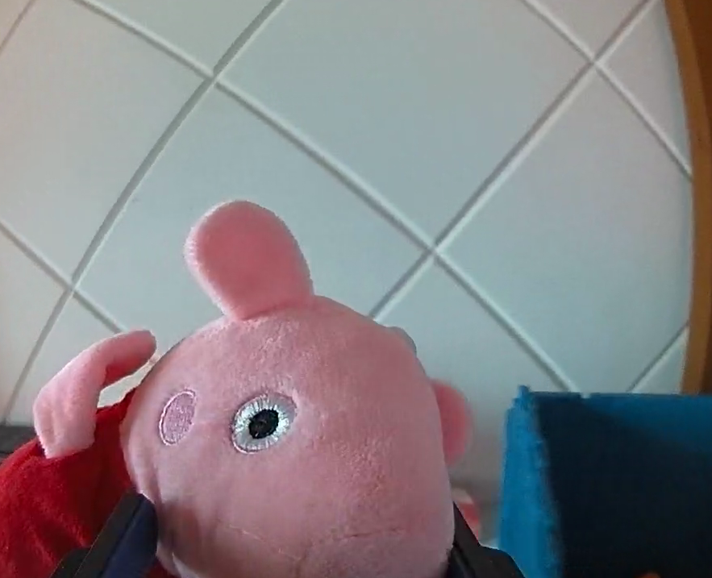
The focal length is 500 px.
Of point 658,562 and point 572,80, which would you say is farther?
point 572,80

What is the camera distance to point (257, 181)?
0.717 metres

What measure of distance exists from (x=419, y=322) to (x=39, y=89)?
753 millimetres

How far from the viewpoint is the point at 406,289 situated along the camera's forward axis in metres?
0.738

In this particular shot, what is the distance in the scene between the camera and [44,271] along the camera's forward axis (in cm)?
74.4

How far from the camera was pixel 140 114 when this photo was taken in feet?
2.292

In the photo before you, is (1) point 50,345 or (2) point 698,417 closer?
(2) point 698,417

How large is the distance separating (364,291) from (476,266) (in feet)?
0.566

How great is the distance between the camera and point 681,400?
482 mm

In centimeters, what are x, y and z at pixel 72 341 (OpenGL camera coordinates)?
(-49.1, -7.9, -76.4)

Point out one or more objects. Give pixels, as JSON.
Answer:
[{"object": "red dress", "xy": [33, 530]}]

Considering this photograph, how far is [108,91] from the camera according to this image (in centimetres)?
69.2

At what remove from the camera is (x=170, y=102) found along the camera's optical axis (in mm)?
696

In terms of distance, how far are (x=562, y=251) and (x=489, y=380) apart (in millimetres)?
233

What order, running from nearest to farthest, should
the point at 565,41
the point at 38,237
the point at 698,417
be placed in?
the point at 698,417 → the point at 565,41 → the point at 38,237

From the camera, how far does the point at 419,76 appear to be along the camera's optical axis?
2.242 ft

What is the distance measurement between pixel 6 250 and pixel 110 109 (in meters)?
0.324

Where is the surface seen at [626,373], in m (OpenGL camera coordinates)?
(0.465, -0.123, -0.748)
